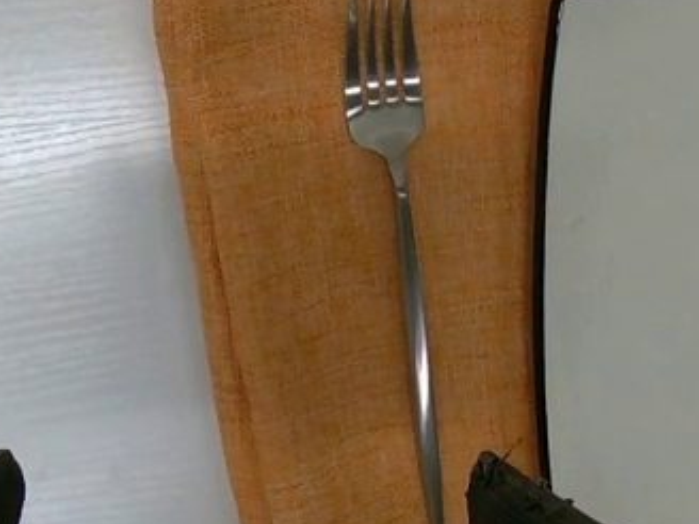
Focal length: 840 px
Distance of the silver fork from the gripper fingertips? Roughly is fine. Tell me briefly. Estimated at 177 millimeters.
